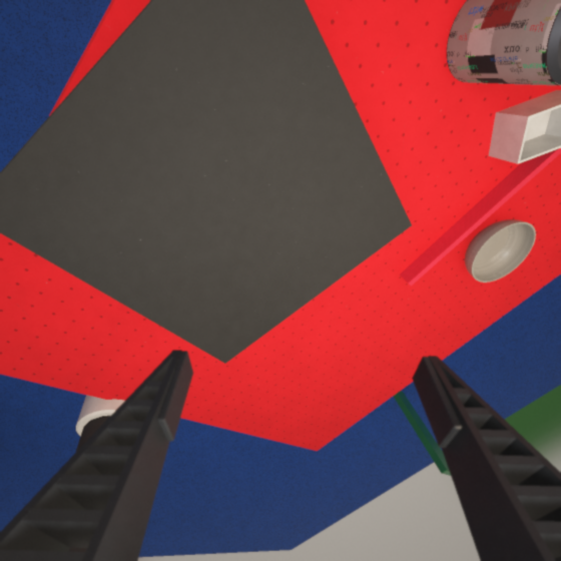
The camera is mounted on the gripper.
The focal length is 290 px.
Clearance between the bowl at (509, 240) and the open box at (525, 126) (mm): 90 millimetres
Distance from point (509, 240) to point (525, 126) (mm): 196 millimetres
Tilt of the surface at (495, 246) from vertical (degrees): 89°
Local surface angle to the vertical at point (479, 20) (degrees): 0°
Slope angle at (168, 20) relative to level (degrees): 0°
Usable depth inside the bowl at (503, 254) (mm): 29 millimetres
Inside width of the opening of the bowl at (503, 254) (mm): 95 millimetres
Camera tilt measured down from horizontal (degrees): 52°
